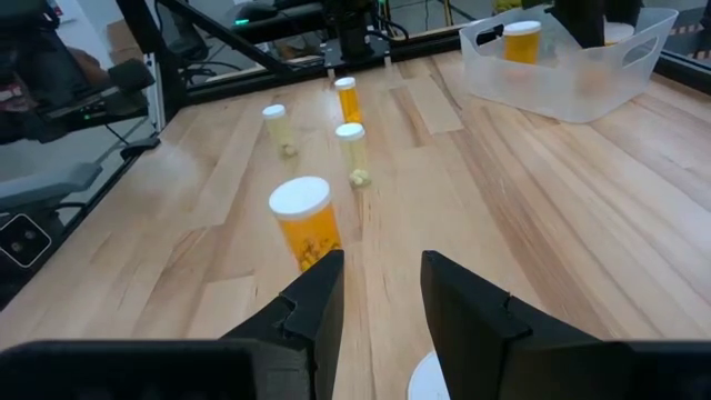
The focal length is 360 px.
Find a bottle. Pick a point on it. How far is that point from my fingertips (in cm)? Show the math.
Where the fingertips would meet: at (389, 262), depth ≈ 10.9 cm
Bottle: at (349, 132), depth ≈ 33.6 cm
Forward = object depth − fingertip depth = 33.6 − 10.9 = 22.7 cm
Right of the fingertips ≈ -1.5 cm
Down from the fingertips ≈ -8.2 cm
Total distance = √(forward² + right² + down²) = √(22.7² + (-1.5)² + (-8.2)²) = 24.2 cm
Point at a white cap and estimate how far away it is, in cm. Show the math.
Position in the image: (300, 198)
Opposite edges: (271, 207), (329, 188)
Apparent size = √((329 − 271)² + (207 − 188)²) = 61 px
Physical size ≈ 4.3 cm
Depth = focal length × physical size / apparent size = 360 × 4.3 / 61 = 25.4 cm
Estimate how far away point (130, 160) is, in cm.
54.2
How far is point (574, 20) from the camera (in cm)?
37.9
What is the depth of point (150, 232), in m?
0.378
